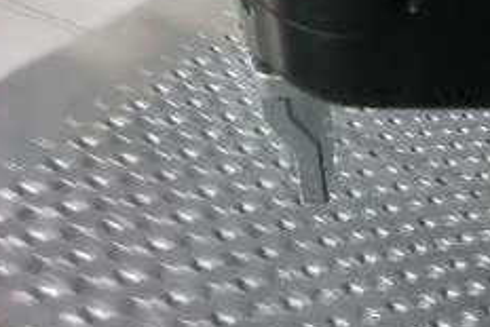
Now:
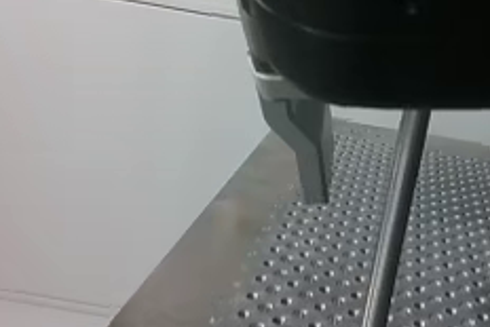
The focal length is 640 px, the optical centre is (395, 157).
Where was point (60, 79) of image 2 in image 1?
out of view
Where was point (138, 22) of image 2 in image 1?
out of view
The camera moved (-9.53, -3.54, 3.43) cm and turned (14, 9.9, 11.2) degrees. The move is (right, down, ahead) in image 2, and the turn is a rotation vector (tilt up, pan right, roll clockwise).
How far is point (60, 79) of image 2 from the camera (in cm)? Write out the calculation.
Match in image 1: out of view, so can't triangulate
Depth ≈ 122.7 cm
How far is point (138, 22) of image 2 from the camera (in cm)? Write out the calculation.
Match in image 1: out of view, so can't triangulate
Depth ≈ 118.3 cm
